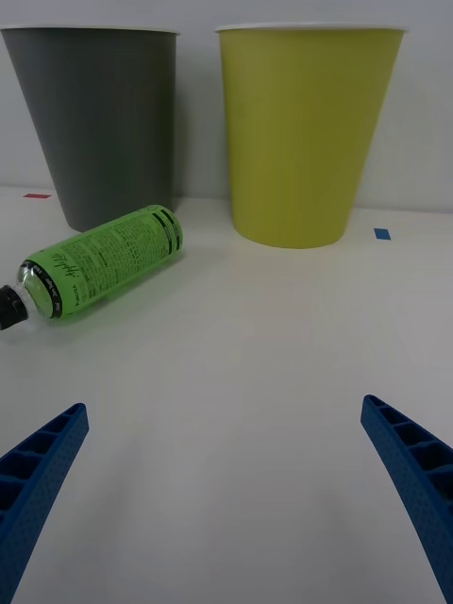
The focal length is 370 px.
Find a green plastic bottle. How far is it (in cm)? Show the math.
Position in the image: (63, 279)
Endpoints: (72, 236), (99, 299)
Size in pixels = √((99 - 72)² + (299 - 236)²) = 69 px
Physical size ≈ 6.1 cm
Depth = focal length × physical size / size in pixels = 370 × 6.1 / 69 = 32.7 cm
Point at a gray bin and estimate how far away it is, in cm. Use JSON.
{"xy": [103, 120], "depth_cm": 41.1}
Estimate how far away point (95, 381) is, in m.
0.279
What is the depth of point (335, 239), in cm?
48.5
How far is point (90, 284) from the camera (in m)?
0.326
